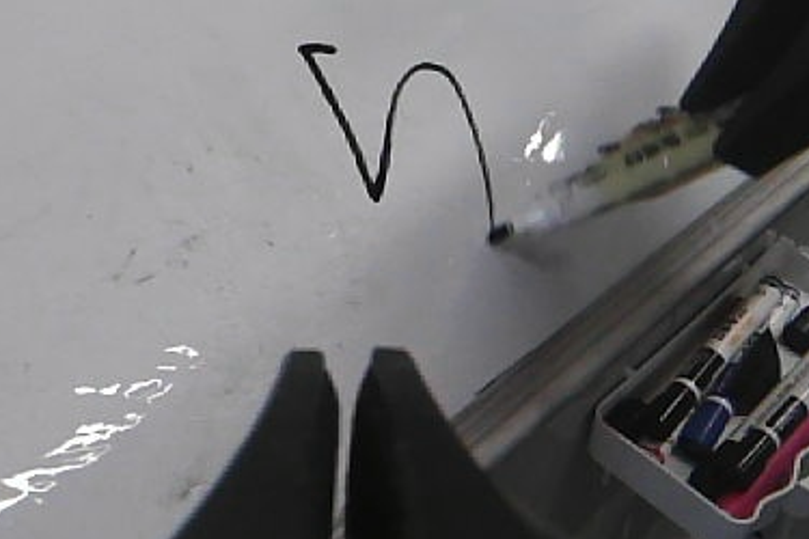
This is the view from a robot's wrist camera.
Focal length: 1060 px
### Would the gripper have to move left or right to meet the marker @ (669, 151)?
Right, I think.

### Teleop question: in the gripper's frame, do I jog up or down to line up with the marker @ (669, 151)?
Shift down.

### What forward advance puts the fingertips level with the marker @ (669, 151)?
The marker @ (669, 151): 0.212 m.

